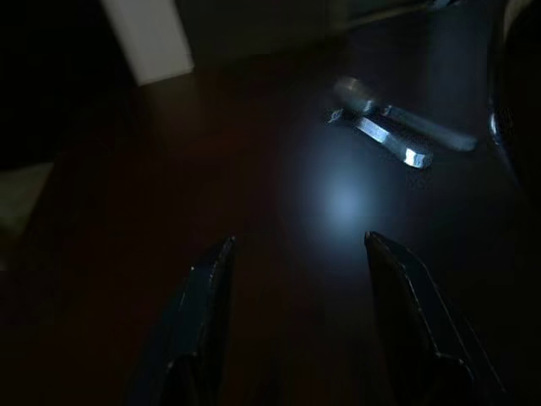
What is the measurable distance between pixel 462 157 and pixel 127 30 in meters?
0.951

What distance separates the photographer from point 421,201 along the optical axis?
27.0 centimetres

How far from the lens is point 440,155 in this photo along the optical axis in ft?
1.014

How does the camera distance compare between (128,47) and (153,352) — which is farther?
(128,47)

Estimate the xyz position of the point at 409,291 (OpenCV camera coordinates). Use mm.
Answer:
(31, 20, 77)

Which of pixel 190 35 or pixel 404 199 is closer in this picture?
pixel 404 199

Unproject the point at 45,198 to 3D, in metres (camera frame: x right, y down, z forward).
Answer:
(-0.258, -0.004, 0.389)

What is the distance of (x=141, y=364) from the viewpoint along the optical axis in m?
0.066

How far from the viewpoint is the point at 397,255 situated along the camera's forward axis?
0.091 m

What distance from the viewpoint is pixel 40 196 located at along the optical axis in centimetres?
39.4

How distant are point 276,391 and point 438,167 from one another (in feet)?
0.740

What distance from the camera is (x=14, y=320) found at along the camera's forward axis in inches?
9.96

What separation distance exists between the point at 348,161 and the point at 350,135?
47 millimetres

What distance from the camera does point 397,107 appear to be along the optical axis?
386 millimetres

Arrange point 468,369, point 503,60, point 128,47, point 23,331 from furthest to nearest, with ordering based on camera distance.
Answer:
point 128,47
point 23,331
point 503,60
point 468,369

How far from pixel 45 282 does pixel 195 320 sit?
0.272m

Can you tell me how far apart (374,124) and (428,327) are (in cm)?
31.5

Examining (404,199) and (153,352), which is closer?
(153,352)

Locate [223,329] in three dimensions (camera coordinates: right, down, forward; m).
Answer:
(-0.012, 0.031, 0.085)

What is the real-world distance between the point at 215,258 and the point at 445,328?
5.6 centimetres

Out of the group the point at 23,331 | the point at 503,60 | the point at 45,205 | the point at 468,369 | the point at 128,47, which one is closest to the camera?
the point at 468,369

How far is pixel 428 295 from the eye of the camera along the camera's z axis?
0.248 feet

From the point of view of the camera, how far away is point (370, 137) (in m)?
0.352
